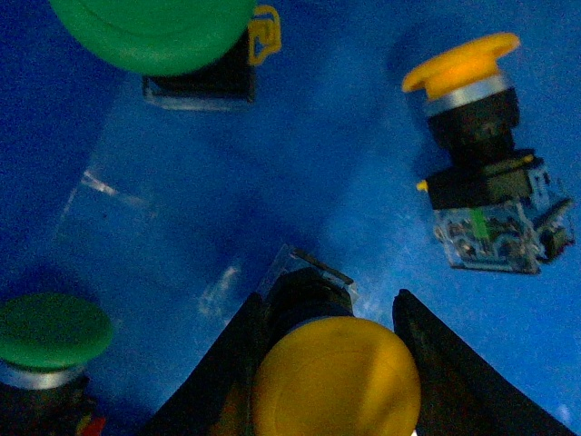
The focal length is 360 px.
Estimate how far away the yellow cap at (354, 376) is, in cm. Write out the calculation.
Real span ≈ 3.4 cm
Opposite edges: (256, 376), (418, 376)
Apparent span = 418 - 256 = 162 px
Depth = focal length × real span / apparent span = 360 × 3.4 / 162 = 7.6 cm
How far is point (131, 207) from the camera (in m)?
0.137
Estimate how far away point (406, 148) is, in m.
0.146
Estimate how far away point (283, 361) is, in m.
0.072
